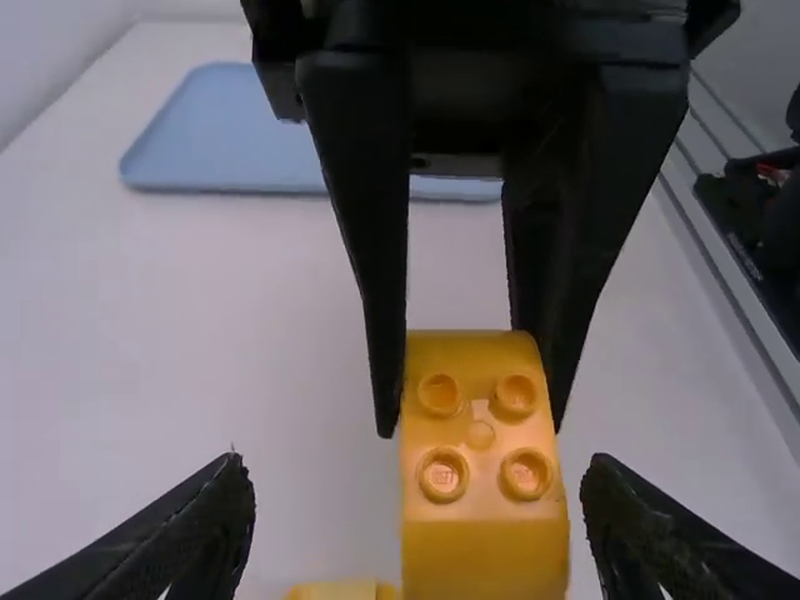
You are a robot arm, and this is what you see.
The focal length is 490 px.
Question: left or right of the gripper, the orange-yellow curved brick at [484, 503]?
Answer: right

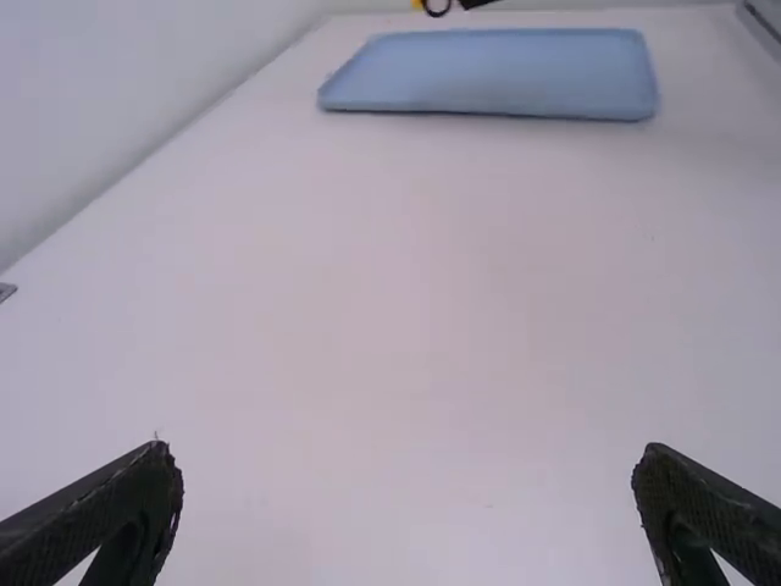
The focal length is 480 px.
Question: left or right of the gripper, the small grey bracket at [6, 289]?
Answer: left

